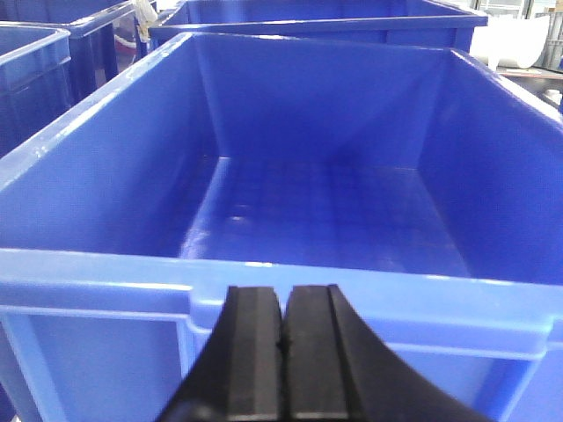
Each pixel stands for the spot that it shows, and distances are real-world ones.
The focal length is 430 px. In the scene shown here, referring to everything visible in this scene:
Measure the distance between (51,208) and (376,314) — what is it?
0.615ft

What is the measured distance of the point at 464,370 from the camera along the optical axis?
0.18 m

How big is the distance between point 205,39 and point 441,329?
1.613 ft

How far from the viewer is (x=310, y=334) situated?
0.09 meters

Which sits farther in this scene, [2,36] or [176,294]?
[2,36]

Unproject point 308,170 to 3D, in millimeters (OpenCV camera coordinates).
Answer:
(38, -37, 603)

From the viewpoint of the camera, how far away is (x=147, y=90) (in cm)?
39.2

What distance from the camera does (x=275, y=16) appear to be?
0.91m

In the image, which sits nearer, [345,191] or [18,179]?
[18,179]

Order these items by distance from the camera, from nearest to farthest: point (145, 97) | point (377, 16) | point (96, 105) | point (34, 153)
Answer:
point (34, 153) → point (96, 105) → point (145, 97) → point (377, 16)

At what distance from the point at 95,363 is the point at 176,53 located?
0.37 metres

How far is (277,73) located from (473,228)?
12.08 inches

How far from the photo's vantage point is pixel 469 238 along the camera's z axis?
43.3 cm

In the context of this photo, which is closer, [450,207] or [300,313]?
[300,313]

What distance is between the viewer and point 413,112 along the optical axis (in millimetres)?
581

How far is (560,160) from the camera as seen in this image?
307 mm

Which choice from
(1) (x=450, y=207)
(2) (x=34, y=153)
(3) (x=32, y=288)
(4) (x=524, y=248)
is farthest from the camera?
(1) (x=450, y=207)

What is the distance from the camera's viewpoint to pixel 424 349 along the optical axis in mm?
161

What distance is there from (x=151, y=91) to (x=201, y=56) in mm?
182

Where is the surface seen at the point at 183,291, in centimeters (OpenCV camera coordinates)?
(-3.6, 3.5, 16.2)

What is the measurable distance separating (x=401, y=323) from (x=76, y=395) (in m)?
0.16

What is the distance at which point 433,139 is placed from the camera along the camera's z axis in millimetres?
562

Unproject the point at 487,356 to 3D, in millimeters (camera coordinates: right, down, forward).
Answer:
(79, 61, 167)
